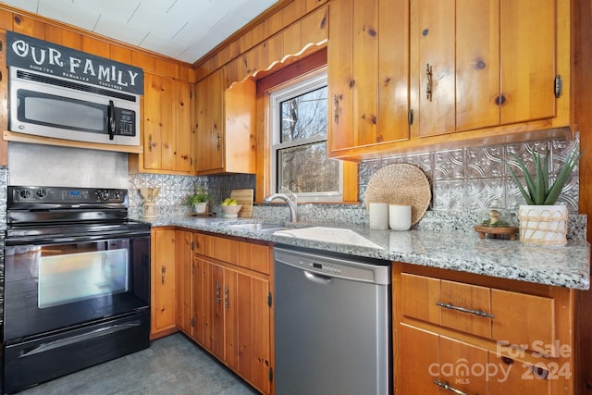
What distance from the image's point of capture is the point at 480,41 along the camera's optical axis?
1104 mm

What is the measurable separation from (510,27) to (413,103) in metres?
0.40

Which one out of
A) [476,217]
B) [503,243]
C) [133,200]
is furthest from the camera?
[133,200]

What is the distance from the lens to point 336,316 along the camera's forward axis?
3.65 feet

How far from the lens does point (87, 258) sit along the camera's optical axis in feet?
6.19

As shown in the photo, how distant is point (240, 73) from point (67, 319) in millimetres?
2062

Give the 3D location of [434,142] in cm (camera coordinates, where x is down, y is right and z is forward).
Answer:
(-23, 59, 124)

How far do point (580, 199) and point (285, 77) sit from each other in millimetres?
2000

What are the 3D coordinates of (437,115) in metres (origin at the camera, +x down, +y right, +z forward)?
(-0.35, 0.60, 1.22)

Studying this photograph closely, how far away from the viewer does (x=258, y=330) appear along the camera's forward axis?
1544mm

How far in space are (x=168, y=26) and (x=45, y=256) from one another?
1.79m

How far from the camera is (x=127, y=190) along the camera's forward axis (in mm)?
2607

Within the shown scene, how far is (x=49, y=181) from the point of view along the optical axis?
7.43 feet

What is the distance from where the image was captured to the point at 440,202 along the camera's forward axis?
148cm

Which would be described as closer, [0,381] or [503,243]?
[503,243]

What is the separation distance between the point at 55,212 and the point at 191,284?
46.8 inches

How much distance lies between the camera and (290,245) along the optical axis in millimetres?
1347

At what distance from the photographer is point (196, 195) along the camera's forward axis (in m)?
2.87

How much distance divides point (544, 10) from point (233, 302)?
6.25 ft

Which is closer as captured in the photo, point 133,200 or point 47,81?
point 47,81

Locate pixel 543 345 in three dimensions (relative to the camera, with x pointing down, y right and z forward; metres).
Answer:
(0.36, 0.60, 0.70)

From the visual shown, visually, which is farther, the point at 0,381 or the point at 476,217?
the point at 0,381

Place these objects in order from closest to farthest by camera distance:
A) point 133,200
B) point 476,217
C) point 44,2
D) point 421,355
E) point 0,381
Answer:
1. point 421,355
2. point 476,217
3. point 0,381
4. point 44,2
5. point 133,200
